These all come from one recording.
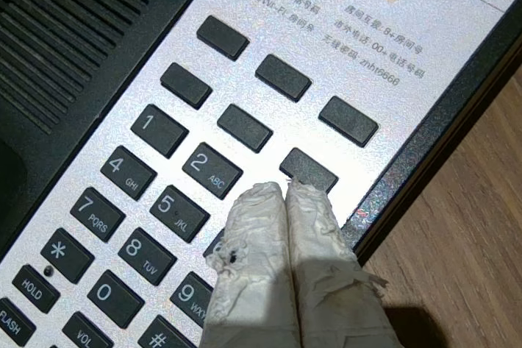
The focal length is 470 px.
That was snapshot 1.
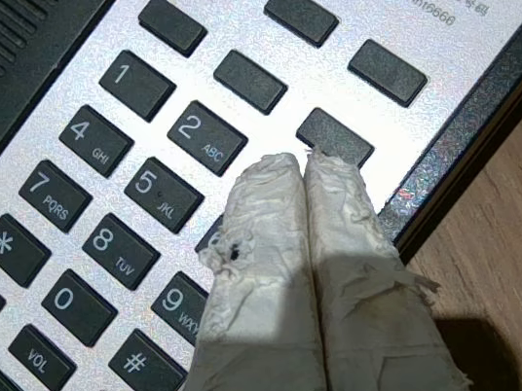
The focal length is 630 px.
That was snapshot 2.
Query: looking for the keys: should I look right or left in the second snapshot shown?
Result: left
